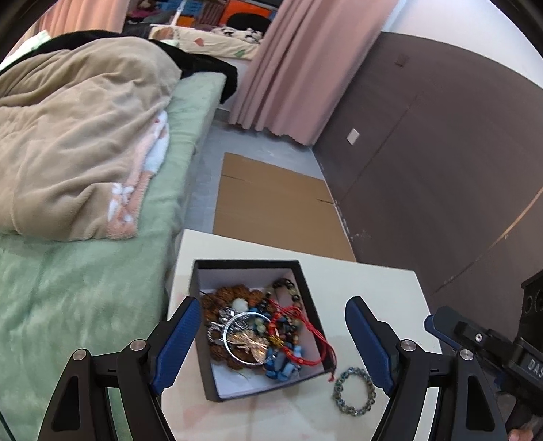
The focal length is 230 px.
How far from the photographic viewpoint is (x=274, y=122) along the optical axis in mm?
1527

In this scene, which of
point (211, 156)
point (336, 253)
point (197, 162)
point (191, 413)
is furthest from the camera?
point (211, 156)

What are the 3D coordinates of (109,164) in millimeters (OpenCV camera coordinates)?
(-220, -81, 242)

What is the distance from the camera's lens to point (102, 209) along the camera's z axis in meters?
0.202

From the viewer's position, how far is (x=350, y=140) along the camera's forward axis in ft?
4.202

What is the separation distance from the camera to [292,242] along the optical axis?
962mm

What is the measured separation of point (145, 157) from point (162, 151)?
0.173ft

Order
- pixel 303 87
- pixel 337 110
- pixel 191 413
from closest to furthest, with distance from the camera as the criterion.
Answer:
1. pixel 191 413
2. pixel 303 87
3. pixel 337 110

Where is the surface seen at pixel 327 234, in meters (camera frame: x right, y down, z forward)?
(0.275, 0.068, 1.090)

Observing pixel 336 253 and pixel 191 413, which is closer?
pixel 191 413

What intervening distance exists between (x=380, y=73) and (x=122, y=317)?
1567 mm

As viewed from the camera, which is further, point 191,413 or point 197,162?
point 197,162

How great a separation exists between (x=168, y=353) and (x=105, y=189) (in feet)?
0.750

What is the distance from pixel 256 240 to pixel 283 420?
2.489ft

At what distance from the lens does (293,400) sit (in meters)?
0.170

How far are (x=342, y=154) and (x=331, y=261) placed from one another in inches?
46.43

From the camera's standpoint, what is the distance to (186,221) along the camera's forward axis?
83.3 cm

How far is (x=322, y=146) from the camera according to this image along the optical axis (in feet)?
5.286

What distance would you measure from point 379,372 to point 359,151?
1.302m

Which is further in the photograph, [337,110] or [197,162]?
[337,110]

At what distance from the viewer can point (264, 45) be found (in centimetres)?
106.0

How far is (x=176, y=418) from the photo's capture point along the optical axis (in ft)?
0.396

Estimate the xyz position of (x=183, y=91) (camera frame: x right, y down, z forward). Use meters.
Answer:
(-0.287, -0.433, 0.616)
